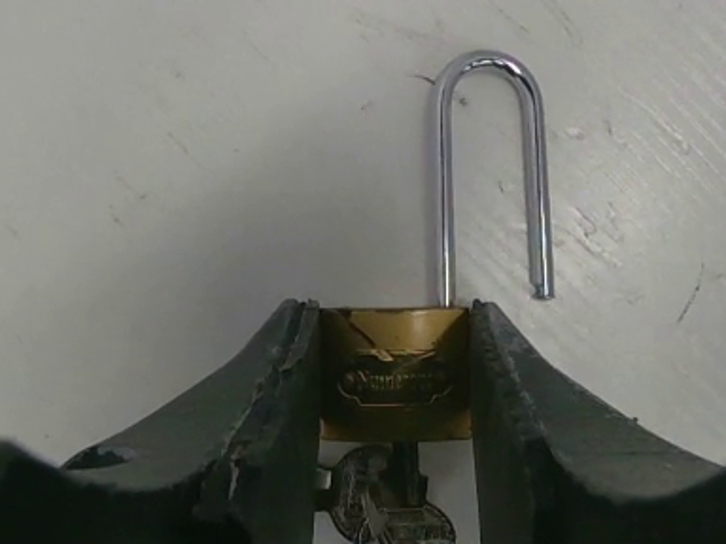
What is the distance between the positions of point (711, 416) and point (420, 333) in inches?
2.50

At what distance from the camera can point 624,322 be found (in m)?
0.15

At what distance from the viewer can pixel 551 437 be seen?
8.0cm

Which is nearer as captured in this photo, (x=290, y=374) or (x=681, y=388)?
(x=290, y=374)

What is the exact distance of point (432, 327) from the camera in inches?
5.41

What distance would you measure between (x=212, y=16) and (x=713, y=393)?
131 mm

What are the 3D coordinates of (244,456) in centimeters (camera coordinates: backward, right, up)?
(-7.5, -1.2, -1.8)

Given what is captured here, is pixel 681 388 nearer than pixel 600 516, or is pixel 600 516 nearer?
pixel 600 516

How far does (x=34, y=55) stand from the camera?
0.16 metres

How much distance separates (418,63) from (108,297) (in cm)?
8.1

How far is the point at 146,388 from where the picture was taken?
0.16 metres

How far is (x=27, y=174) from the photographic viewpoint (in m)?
0.16

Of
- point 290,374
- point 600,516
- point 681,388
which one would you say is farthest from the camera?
point 681,388

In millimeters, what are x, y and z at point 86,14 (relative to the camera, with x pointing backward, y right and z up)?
(-159, -60, 56)

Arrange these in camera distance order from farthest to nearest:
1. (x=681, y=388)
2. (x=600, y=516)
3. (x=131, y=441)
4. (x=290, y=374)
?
1. (x=681, y=388)
2. (x=290, y=374)
3. (x=131, y=441)
4. (x=600, y=516)

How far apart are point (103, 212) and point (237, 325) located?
0.04 m

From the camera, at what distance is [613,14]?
0.15 meters

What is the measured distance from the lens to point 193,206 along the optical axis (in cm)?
15.6

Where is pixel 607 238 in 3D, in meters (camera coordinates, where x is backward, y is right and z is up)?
(-0.150, 0.051, 0.007)

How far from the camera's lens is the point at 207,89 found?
15.7 centimetres

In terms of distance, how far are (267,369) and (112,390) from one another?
0.07 meters

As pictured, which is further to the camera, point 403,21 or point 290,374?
point 403,21

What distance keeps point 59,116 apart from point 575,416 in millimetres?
125
